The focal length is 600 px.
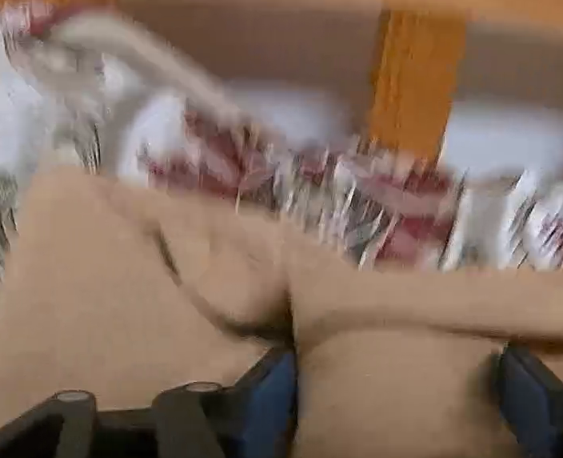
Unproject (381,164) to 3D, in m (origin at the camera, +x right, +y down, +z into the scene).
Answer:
(0.050, -0.033, 0.297)

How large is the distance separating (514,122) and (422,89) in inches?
3.24

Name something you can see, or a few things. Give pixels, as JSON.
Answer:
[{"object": "tan garment", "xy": [549, 351]}]

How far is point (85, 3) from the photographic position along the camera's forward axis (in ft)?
0.904

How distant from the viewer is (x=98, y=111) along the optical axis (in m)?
0.254

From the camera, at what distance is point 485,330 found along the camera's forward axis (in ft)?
0.507

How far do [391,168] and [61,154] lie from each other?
160 mm

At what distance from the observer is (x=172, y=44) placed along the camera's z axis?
308 millimetres

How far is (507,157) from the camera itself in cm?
35.9

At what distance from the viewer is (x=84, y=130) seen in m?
0.246

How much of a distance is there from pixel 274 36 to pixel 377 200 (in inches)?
4.38

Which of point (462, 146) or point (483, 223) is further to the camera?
point (462, 146)

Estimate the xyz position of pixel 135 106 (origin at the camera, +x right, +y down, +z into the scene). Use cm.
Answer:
(-6.8, -5.5, 26.5)

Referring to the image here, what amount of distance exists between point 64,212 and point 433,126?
211mm

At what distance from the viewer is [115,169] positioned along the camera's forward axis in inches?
9.55

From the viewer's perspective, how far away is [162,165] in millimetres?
255

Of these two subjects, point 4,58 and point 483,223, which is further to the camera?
point 483,223
